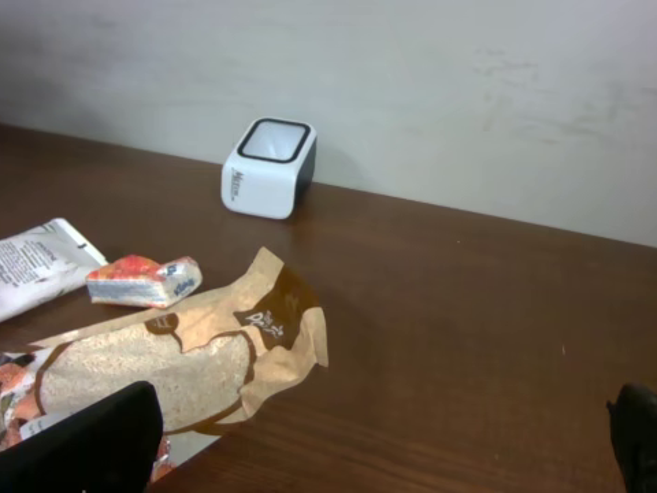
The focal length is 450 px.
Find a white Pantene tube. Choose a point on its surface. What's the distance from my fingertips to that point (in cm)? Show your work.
Where the fingertips would meet: at (379, 408), depth: about 9.5 cm
White Pantene tube: at (18, 271), depth: about 34.5 cm
Ahead = object depth - fingertip depth = 34.5 - 9.5 = 25.0 cm
Right of the fingertips: about -28.4 cm
Down from the fingertips: about -1.4 cm
Total distance = sqrt(ahead^2 + right^2 + down^2) = sqrt(25.0^2 + (-28.4)^2 + (-1.4)^2) = 37.9 cm
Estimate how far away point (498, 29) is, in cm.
52.2
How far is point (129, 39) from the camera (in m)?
0.617
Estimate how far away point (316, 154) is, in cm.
63.6
